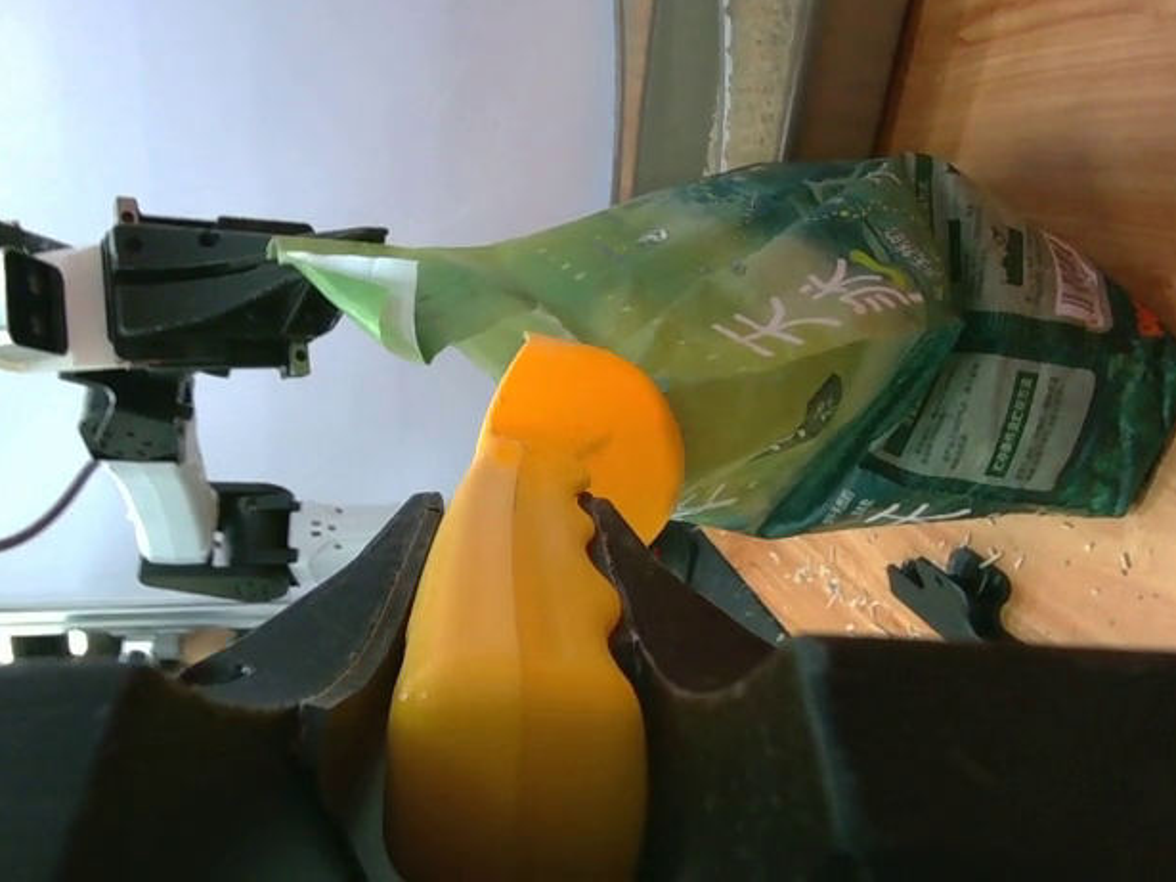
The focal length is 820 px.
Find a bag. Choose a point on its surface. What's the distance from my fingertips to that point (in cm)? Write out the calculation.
Where the fingertips would meet: pixel (475, 518), depth ≈ 14.9 cm
Bag: pixel (907, 366), depth ≈ 27.4 cm
Ahead = object depth - fingertip depth = 27.4 - 14.9 = 12.5 cm
Right of the fingertips ≈ 14.0 cm
Down from the fingertips ≈ -3.5 cm
Straight-line distance = √(ahead² + right² + down²) = √(12.5² + 14.0² + (-3.5)²) = 19.1 cm
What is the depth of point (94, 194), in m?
0.90
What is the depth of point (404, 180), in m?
0.95
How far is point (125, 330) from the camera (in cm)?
37.4
